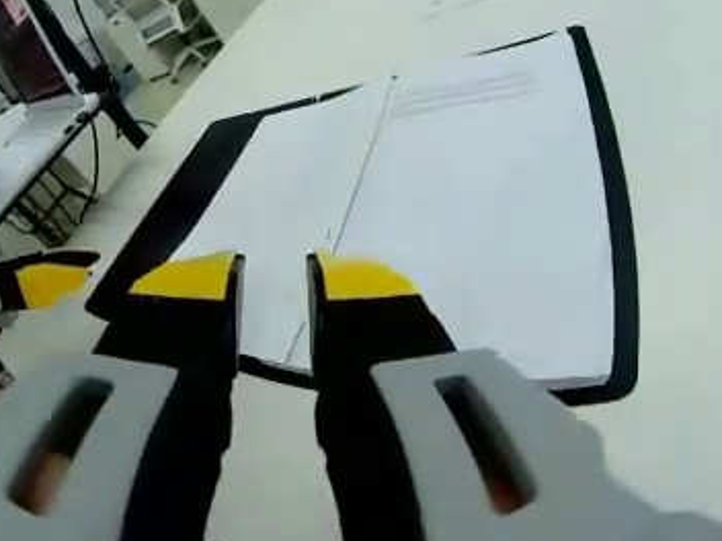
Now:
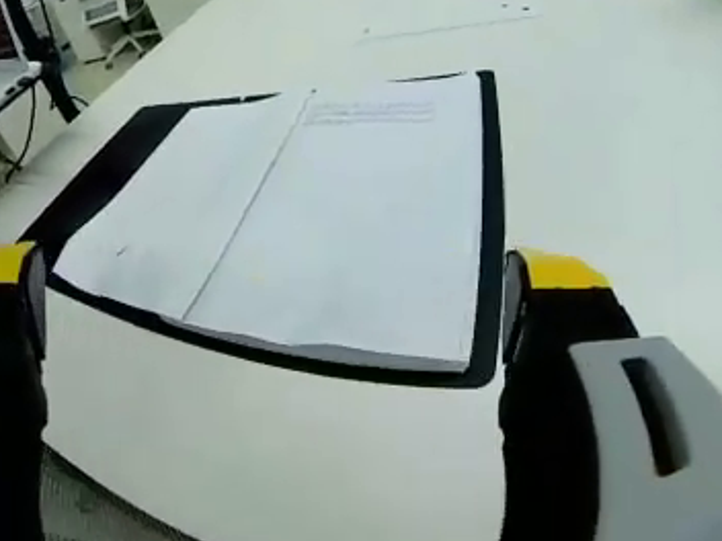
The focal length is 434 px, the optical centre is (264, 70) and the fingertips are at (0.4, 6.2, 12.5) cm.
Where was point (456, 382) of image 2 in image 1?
[597, 396]
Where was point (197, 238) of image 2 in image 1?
[293, 262]
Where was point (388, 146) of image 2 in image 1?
[488, 128]
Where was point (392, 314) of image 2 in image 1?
[523, 328]
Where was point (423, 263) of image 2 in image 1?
[550, 261]
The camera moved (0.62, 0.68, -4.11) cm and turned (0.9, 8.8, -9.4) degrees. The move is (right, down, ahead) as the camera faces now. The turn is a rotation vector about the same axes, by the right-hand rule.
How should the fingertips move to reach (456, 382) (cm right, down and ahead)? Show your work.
Match in image 1: (597, 396)
Lens distortion: too large to triangulate
Estimated depth ≈ 16.9 cm
Right of the camera ≈ 10.1 cm
Down from the camera ≈ 16.5 cm
Offset = (right, down, depth) - fingertips = (10.1, 16.5, 16.9) - (0.4, 6.2, 12.5) = (9.7, 10.3, 4.4) cm
Between the fingers? no
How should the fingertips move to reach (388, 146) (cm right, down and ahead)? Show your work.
Match in image 1: (488, 128)
Lens distortion: too large to triangulate
Estimated depth ≈ 35.6 cm
Right of the camera ≈ 10.6 cm
Down from the camera ≈ 6.5 cm
Offset = (right, down, depth) - fingertips = (10.6, 6.5, 35.6) - (0.4, 6.2, 12.5) = (10.2, 0.3, 23.1) cm
Between the fingers? no
